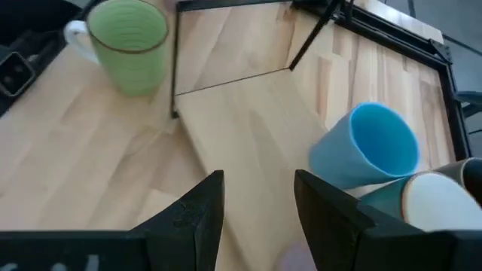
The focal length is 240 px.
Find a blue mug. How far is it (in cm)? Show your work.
Position in the image: (352, 168)
Opposite edges: (336, 124), (392, 179)
Span in the image = sqrt((392 - 336)^2 + (179 - 124)^2) = 78 px
Real span ≈ 7.9 cm
Distance from the camera = focal length * real span / span in the image = 240 * 7.9 / 78 = 24.3 cm
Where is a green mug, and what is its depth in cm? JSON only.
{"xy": [126, 28], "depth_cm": 30.6}
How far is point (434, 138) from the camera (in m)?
0.496
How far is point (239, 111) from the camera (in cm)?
33.9
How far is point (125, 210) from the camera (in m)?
0.288
